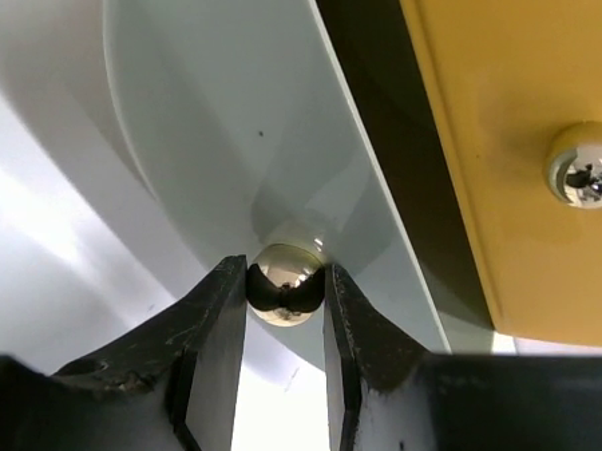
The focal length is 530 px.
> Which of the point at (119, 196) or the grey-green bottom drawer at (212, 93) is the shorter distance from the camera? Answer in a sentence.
In the depth comparison of the point at (119, 196) and the grey-green bottom drawer at (212, 93), the closer one is the grey-green bottom drawer at (212, 93).
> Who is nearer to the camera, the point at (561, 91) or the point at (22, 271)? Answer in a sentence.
The nearer to the camera, of the point at (561, 91) and the point at (22, 271), is the point at (561, 91).
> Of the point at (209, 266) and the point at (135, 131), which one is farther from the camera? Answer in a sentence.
As for the point at (135, 131) and the point at (209, 266), the farther away is the point at (209, 266).
